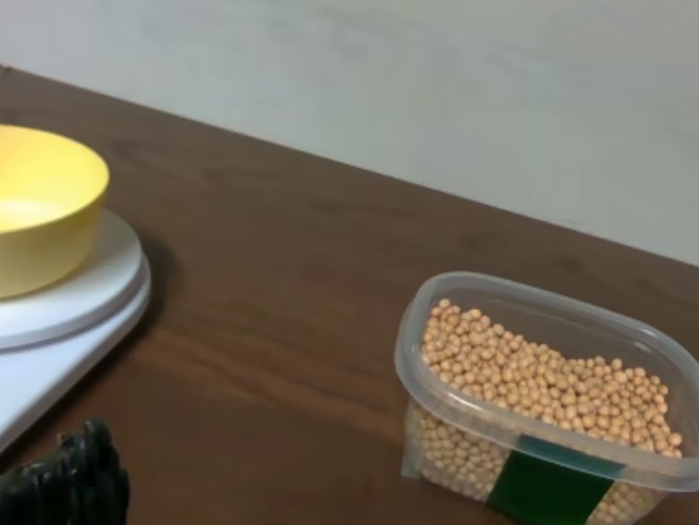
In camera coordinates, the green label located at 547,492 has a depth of 27cm.
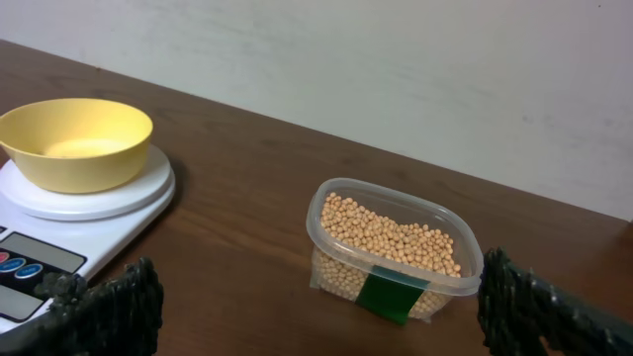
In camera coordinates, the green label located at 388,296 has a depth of 27cm.
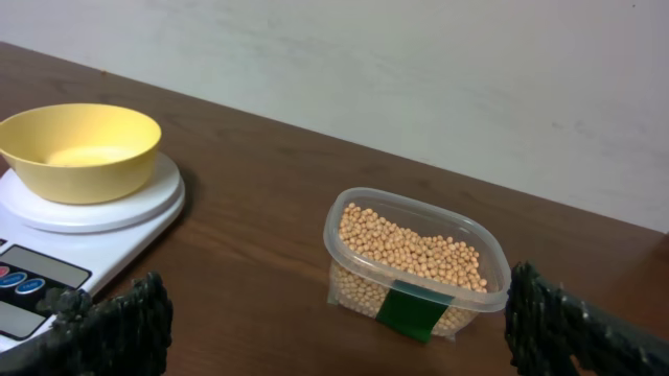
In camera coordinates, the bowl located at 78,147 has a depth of 33cm.
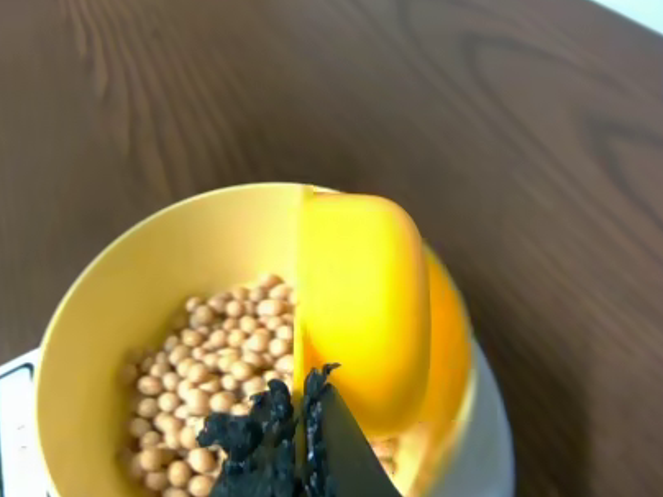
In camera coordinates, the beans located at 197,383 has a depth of 17cm.
